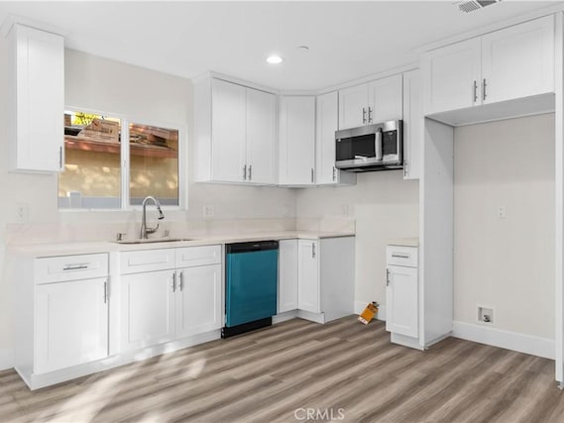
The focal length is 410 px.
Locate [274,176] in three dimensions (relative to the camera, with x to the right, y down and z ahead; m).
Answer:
(-0.09, -0.40, 4.68)

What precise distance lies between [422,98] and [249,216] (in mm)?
2299

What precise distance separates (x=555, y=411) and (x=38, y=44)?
423 centimetres

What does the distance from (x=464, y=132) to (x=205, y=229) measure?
2730 mm

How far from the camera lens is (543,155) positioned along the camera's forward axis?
3324 millimetres

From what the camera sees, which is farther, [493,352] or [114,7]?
[493,352]

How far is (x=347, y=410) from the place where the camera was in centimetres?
244

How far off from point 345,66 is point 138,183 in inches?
89.4

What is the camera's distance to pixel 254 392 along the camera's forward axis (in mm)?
2681

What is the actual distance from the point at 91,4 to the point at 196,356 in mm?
2703

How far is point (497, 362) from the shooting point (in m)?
3.19

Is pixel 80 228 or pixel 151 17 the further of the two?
pixel 80 228

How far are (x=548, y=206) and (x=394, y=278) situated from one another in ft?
4.50

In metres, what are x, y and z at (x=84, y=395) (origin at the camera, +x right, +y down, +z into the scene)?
(-1.27, 1.19, 2.64)

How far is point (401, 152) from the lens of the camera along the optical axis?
152 inches

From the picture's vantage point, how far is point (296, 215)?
17.4 feet

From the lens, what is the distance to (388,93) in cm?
403

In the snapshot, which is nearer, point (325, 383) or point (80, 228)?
point (325, 383)

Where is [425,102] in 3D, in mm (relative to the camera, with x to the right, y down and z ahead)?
(1207, -915, 3414)

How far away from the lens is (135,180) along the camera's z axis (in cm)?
387

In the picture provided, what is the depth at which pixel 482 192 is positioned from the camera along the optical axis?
3.68 meters

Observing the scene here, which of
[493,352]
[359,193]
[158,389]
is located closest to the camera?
[158,389]

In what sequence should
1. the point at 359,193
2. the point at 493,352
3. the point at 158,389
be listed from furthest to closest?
the point at 359,193 → the point at 493,352 → the point at 158,389
